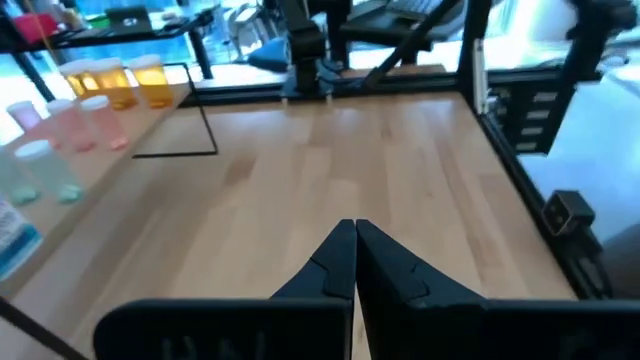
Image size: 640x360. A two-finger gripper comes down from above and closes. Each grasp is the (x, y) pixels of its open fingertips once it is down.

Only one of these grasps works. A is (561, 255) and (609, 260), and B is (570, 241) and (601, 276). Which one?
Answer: A

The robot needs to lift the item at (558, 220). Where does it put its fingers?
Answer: [[538, 228], [604, 231]]

